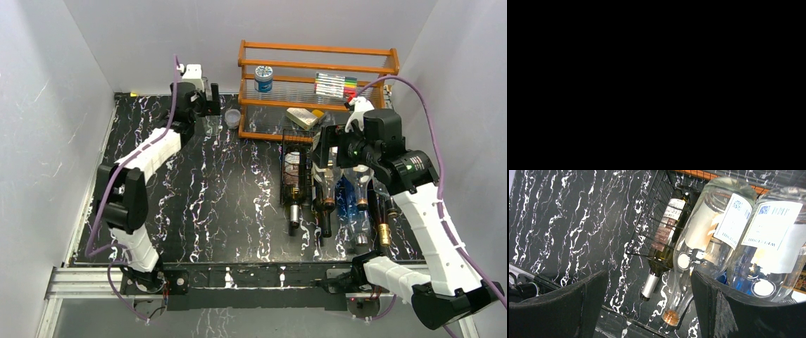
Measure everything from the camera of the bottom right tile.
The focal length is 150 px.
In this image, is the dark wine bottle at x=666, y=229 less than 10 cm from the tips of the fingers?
no
